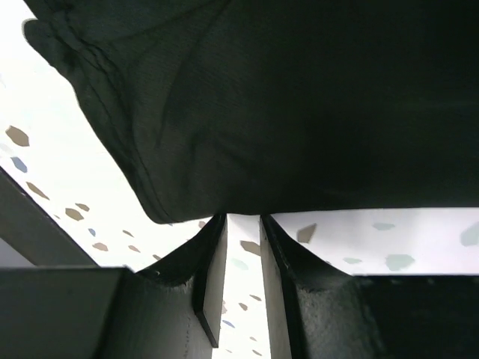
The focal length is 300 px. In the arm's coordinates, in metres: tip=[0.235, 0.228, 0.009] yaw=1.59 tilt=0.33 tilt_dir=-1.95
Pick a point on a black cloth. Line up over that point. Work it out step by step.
Black cloth: at (232, 106)
Where the gripper would land: (245, 213)
Gap right in the picture ≈ -0.005 m
Gap up in the picture ≈ 0.060 m
Picture right, in the arm's axes = (cos(yaw), sin(yaw)) = (cos(1.59), sin(1.59)) = (-0.019, 1.000)
Picture up, in the arm's axes = (-sin(yaw), cos(yaw)) = (-1.000, -0.019)
Move = gap right × picture right + gap up × picture up = -0.005 × (-0.019, 1.000) + 0.060 × (-1.000, -0.019) = (-0.060, -0.006) m
Goal = tip + move = (0.235, 0.228) + (-0.060, -0.006) = (0.175, 0.222) m
Length of the move = √((-0.060)² + (-0.006)²) = 0.060 m
Lined up before the move (within 0.02 m)? 0.060 ≥ 0.02, so no
